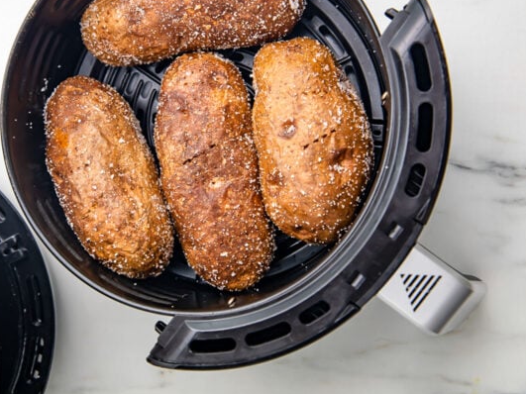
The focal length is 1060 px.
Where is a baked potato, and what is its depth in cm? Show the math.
Pixel: (212, 170)
Endpoints: (190, 53), (234, 289)
Size in the image = sqrt((234 - 190)^2 + (289 - 53)^2) = 240 px
Actual size ≈ 13.8 cm
Depth = focal length * actual size / size in the image = 1060 * 13.8 / 240 = 61.0 cm
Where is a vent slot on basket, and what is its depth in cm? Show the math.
Pixel: (424, 127)
Endpoints: (423, 151), (425, 102)
Size in the image = sqrt((425 - 423)^2 + (151 - 102)^2) = 49 px
Actual size ≈ 2.5 cm
Depth = focal length * actual size / size in the image = 1060 * 2.5 / 49 = 54.1 cm
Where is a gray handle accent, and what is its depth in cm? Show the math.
Pixel: (432, 292)
Endpoints: (389, 279), (475, 306)
Size in the image = sqrt((475 - 389)^2 + (306 - 279)^2) = 90 px
Actual size ≈ 5.0 cm
Depth = focal length * actual size / size in the image = 1060 * 5.0 / 90 = 58.9 cm
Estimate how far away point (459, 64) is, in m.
0.648
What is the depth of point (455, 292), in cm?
59.6
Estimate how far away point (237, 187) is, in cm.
61.2
